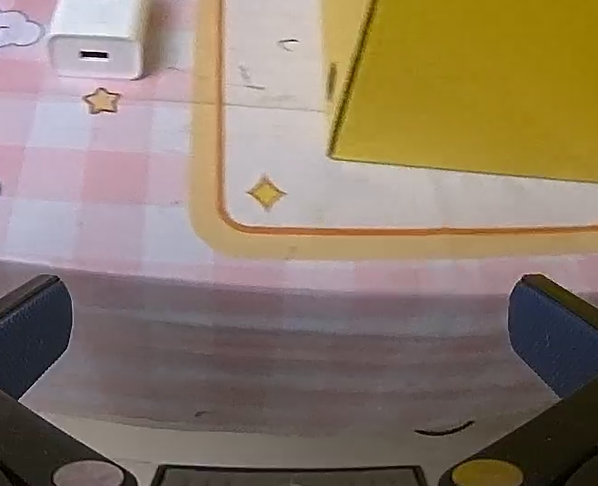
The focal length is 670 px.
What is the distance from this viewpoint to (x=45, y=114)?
0.281m

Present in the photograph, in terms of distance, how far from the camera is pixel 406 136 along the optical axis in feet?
0.926

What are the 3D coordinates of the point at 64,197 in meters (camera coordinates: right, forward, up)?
(-0.093, 0.261, 0.016)

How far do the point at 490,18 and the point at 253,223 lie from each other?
12.0 centimetres

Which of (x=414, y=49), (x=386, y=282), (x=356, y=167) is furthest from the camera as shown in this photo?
(x=356, y=167)

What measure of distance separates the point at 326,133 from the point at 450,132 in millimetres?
55

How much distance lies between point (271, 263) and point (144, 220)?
5.3cm

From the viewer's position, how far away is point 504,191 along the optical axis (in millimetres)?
301

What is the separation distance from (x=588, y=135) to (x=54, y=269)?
23.0 centimetres

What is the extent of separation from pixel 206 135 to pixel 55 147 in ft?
0.215

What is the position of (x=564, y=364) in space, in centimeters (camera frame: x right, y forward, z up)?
(4.6, 11.2, -2.3)

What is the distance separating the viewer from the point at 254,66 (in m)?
0.319

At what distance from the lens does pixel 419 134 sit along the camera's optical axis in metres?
0.281

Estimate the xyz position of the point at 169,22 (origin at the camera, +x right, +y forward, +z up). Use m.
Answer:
(-0.066, 0.327, 0.111)

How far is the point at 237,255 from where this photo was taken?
262mm

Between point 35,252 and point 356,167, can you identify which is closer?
point 35,252

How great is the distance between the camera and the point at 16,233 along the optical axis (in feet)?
0.815

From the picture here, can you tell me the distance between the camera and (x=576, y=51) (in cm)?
23.8

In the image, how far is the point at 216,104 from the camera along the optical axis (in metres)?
0.302

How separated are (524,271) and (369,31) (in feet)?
0.401

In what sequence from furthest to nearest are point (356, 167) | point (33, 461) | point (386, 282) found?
point (356, 167) > point (386, 282) > point (33, 461)

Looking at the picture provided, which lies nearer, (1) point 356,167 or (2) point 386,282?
(2) point 386,282

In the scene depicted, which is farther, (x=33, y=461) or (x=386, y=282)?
(x=386, y=282)
